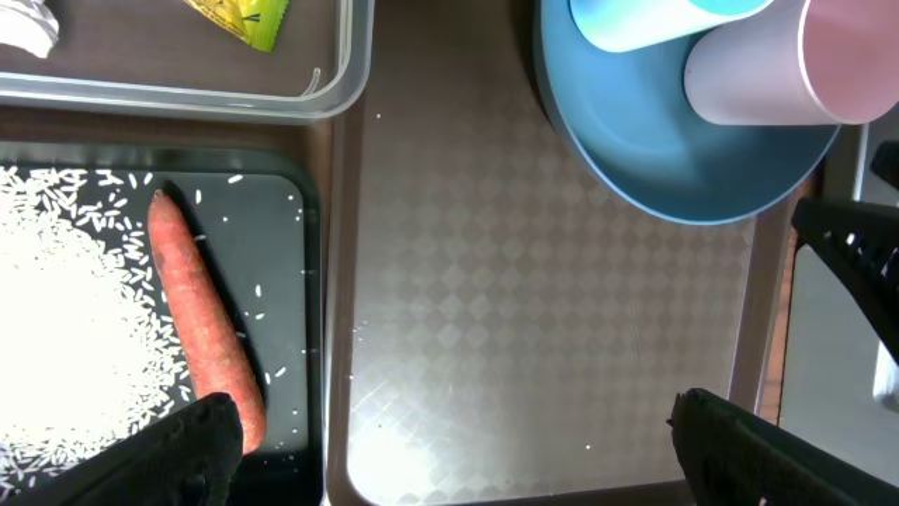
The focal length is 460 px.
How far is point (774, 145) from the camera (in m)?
0.275
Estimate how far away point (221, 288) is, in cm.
23.4
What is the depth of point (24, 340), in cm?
21.4
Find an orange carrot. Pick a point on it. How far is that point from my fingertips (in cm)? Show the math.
Where the fingertips would meet: pixel (448, 415), depth ≈ 9.5 cm
Orange carrot: pixel (214, 352), depth ≈ 21.6 cm
Forward = object depth - fingertip depth = 21.6 - 9.5 = 12.1 cm
Right of the fingertips ≈ -11.3 cm
Down from the fingertips ≈ 1.3 cm
Total distance = sqrt(forward^2 + right^2 + down^2) = sqrt(12.1^2 + (-11.3)^2 + 1.3^2) = 16.6 cm
